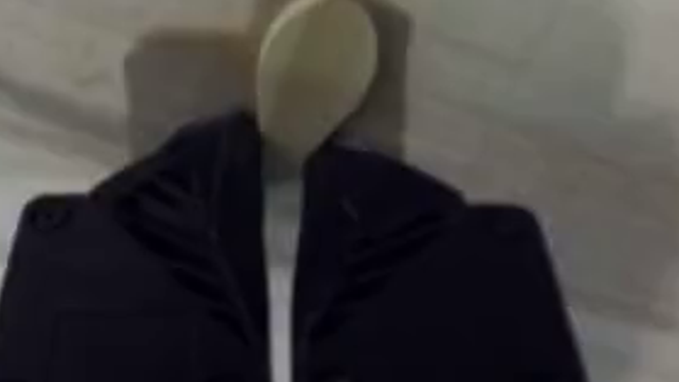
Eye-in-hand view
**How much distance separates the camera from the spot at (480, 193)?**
Approximately 218 millimetres

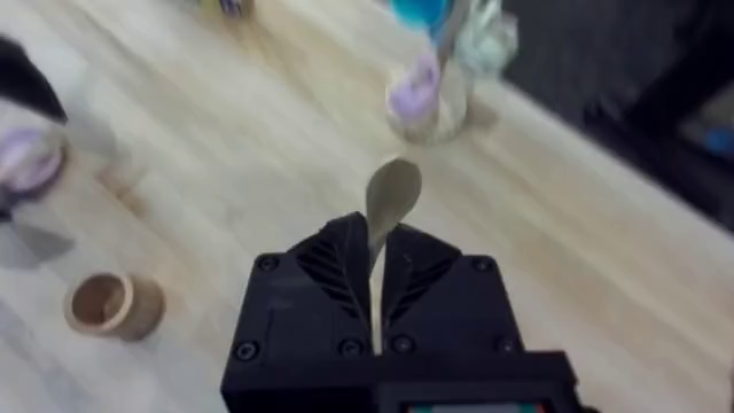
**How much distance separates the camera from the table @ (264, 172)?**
Approximately 477 millimetres

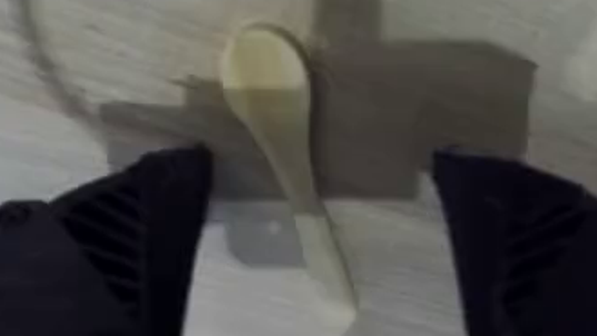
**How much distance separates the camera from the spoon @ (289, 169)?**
Approximately 201 millimetres

